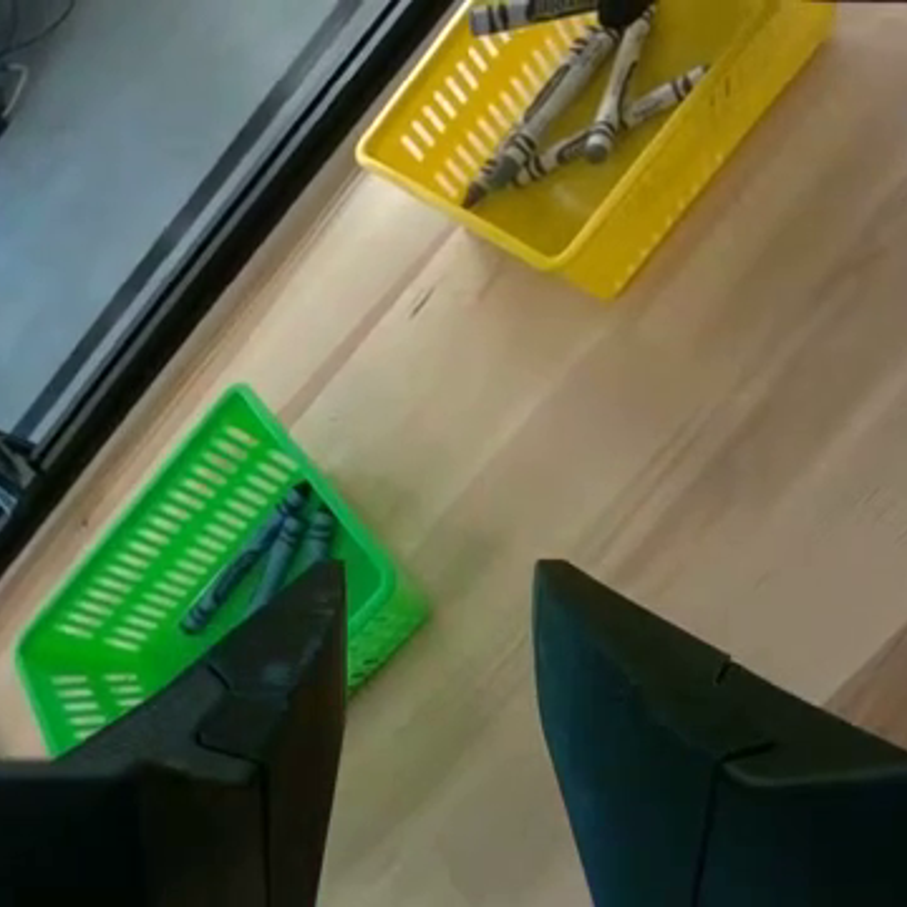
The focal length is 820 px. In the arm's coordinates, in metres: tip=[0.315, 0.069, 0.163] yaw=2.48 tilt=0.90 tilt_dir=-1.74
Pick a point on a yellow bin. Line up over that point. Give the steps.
Yellow bin: at (454, 104)
Going straight down, the gripper lands at: (707, 719)
Offset right in the image: about -0.050 m
Offset up in the image: about 0.236 m
Image right, in the arm's axes = (cos(yaw), sin(yaw)) = (cos(2.48), sin(2.48)) = (-0.789, 0.614)
Image up, in the arm's axes = (-sin(yaw), cos(yaw)) = (-0.614, -0.789)
Move = offset right * image right + offset up * image up = -0.050 * (-0.789, 0.614) + 0.236 * (-0.614, -0.789) = (-0.105, -0.217) m
Target = tip + move = (0.315, 0.069) + (-0.105, -0.217) = (0.210, -0.148) m
Distance to move = sqrt((-0.105)^2 + (-0.217)^2) = 0.241 m
Already lined up (within 0.02 m)? 0.241 >= 0.02, so no
